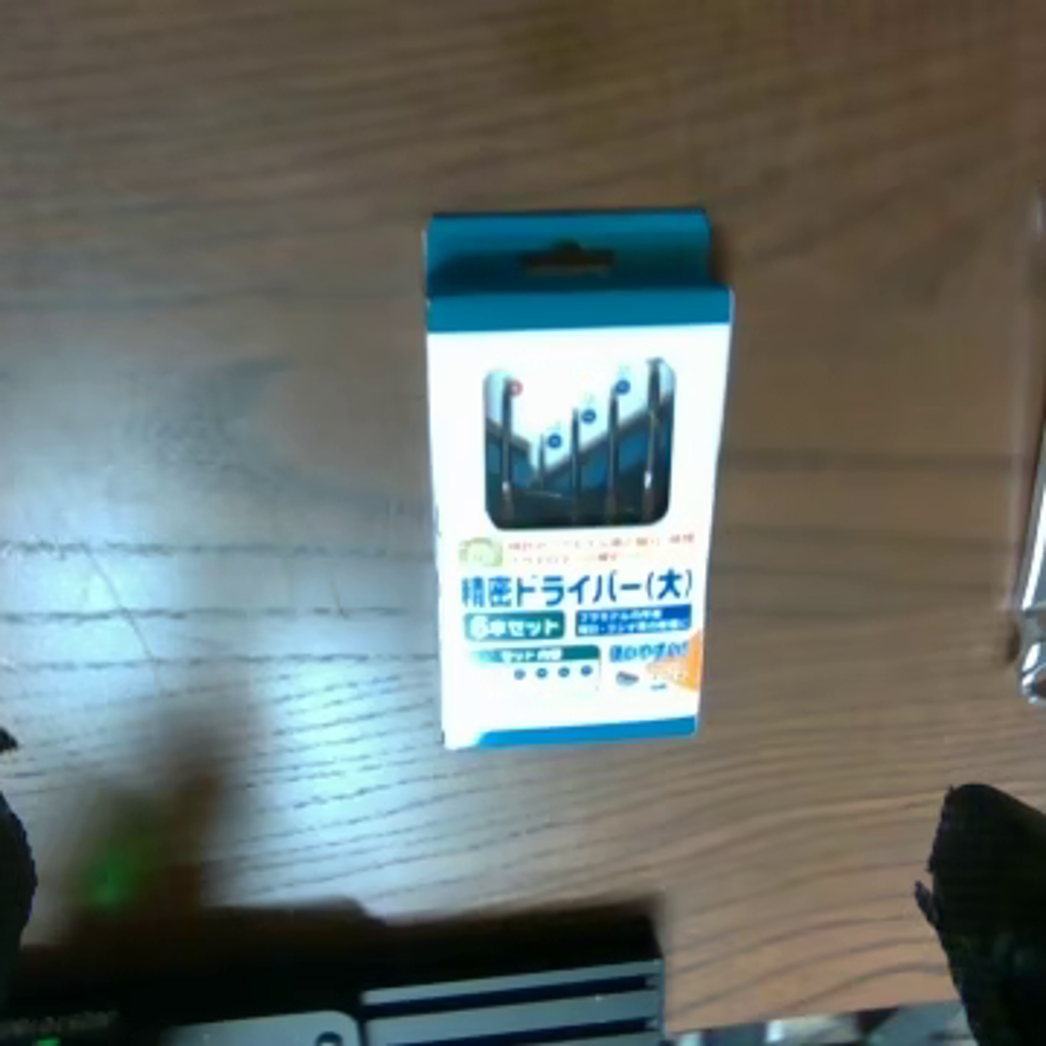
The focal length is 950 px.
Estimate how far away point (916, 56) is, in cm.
23.5
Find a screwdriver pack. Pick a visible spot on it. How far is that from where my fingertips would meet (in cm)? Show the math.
Where the fingertips would meet: at (468, 865), depth ≈ 9.5 cm
Screwdriver pack: at (579, 303), depth ≈ 23.1 cm
Forward = object depth - fingertip depth = 23.1 - 9.5 = 13.6 cm
Right of the fingertips ≈ 2.7 cm
Down from the fingertips ≈ -8.7 cm
Straight-line distance = √(forward² + right² + down²) = √(13.6² + 2.7² + (-8.7)²) = 16.4 cm
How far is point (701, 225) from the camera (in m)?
0.245
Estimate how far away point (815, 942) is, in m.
0.343
